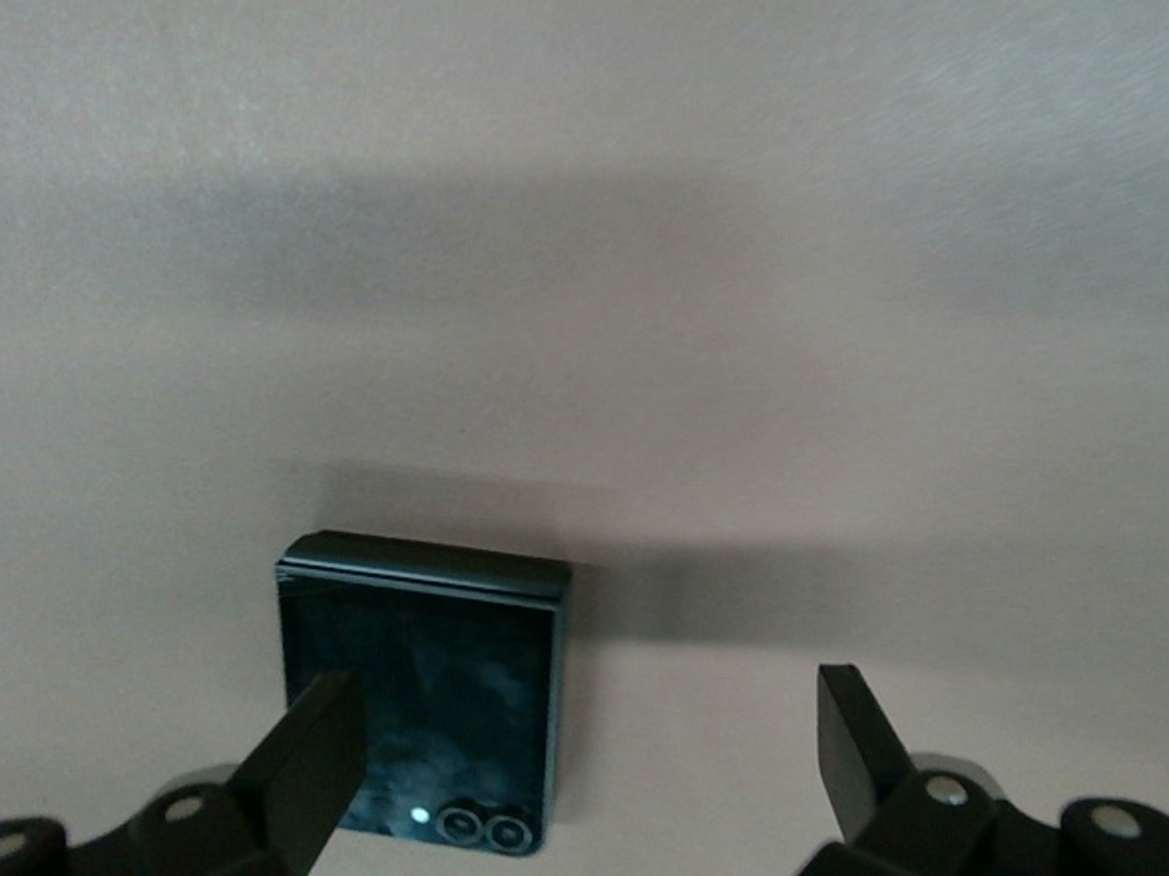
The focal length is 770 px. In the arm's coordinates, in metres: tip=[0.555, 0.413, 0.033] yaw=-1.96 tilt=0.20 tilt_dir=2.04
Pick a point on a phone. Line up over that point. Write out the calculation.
Phone: at (449, 632)
Where the gripper would land: (615, 601)
Gap right in the picture ≈ -0.037 m
Gap up in the picture ≈ 0.001 m
Picture right, in the arm's axes = (cos(yaw), sin(yaw)) = (cos(-1.96), sin(-1.96)) = (-0.379, -0.925)
Picture up, in the arm's axes = (-sin(yaw), cos(yaw)) = (0.925, -0.379)
Move = gap right · picture right + gap up · picture up = -0.037 · (-0.379, -0.925) + 0.001 · (0.925, -0.379) = (0.015, 0.034) m
Goal = tip + move = (0.555, 0.413) + (0.015, 0.034) = (0.570, 0.447) m
Length of the move = √(0.015² + 0.034²) = 0.037 m
Already lined up (within 0.02 m)? 0.037 ≥ 0.02, so no
